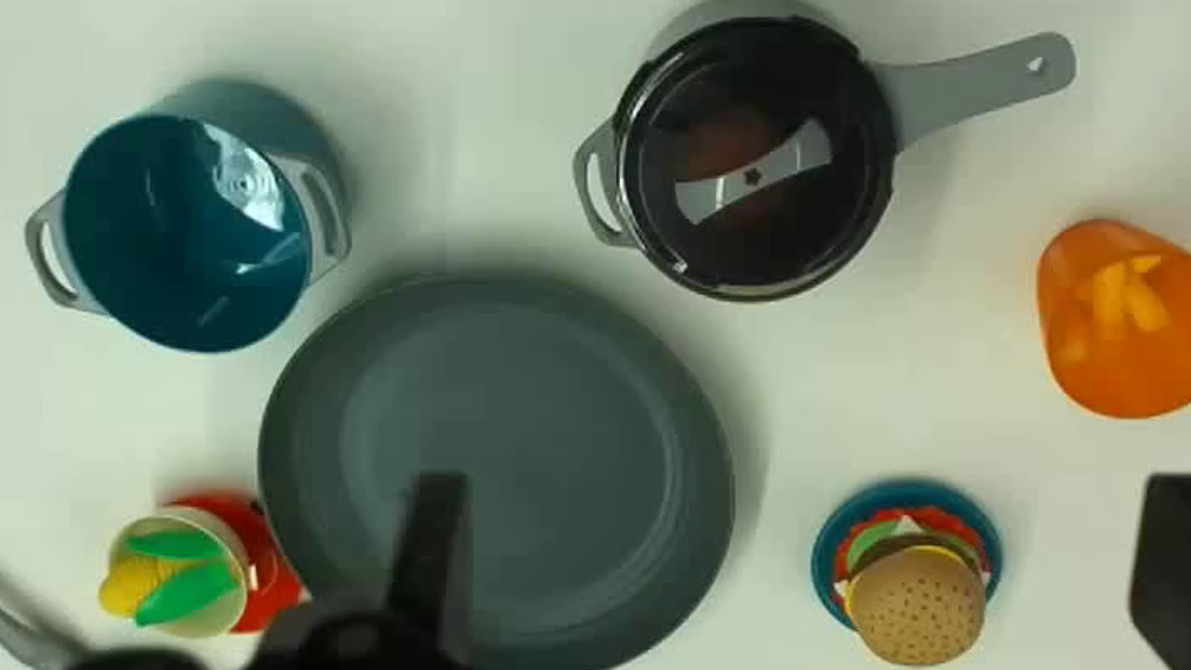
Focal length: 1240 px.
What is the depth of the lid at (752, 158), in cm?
49.5
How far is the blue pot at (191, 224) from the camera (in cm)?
57.7
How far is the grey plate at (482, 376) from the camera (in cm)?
65.4
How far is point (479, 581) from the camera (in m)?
0.702
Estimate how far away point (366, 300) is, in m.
0.609
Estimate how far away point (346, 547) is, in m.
0.683
